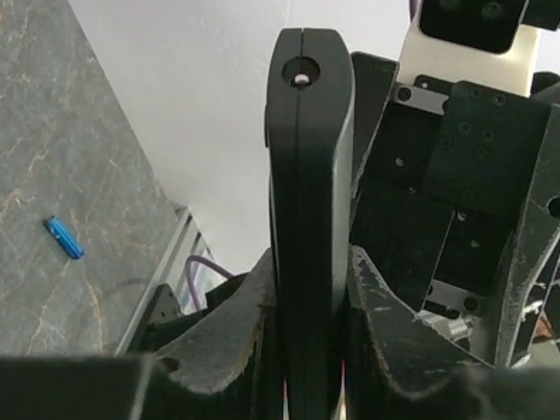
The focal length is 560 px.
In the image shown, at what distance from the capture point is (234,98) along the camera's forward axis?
754mm

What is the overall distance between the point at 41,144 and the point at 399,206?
0.38m

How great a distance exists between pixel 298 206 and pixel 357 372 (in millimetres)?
29

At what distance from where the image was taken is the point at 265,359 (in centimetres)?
9.0

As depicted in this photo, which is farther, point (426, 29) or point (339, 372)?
point (426, 29)

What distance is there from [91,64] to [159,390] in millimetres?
696

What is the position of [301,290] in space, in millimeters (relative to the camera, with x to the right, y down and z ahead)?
(4, 14, 96)

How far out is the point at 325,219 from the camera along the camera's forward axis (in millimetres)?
86

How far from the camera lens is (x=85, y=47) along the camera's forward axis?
67.4cm

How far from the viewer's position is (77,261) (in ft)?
1.60

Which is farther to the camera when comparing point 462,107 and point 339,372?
point 462,107

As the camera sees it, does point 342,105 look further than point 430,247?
No

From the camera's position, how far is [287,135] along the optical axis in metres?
0.08

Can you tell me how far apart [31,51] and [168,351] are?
0.54 m

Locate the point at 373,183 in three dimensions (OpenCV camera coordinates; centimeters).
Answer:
(4.0, -1.1, 23.6)

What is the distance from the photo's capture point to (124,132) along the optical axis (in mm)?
699

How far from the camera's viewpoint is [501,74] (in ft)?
0.76

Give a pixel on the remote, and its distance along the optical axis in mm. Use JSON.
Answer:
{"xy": [314, 175], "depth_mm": 82}
